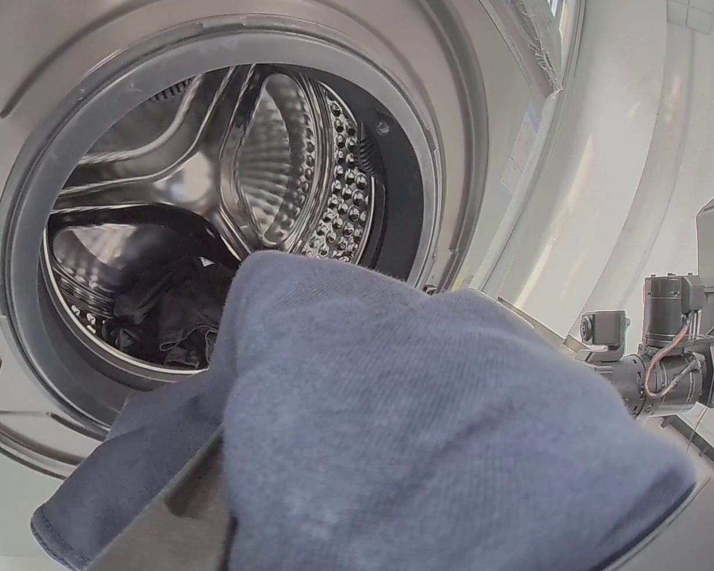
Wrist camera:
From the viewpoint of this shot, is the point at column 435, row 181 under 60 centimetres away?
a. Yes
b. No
a

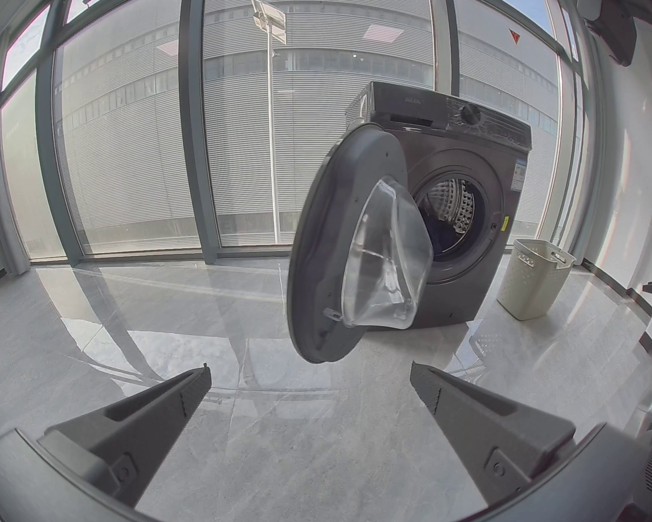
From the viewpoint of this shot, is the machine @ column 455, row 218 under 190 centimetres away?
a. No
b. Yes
b

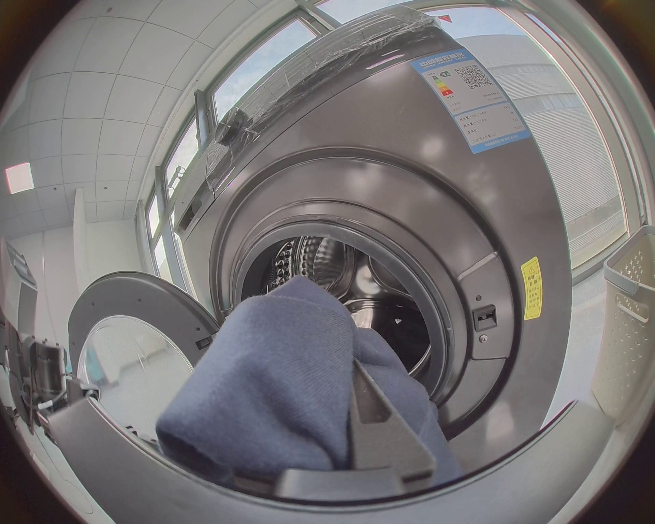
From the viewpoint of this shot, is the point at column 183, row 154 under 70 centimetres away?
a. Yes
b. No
b

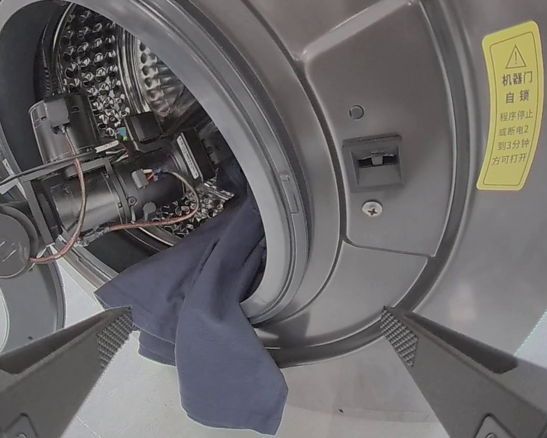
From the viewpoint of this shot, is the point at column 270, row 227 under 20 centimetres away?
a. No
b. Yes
b

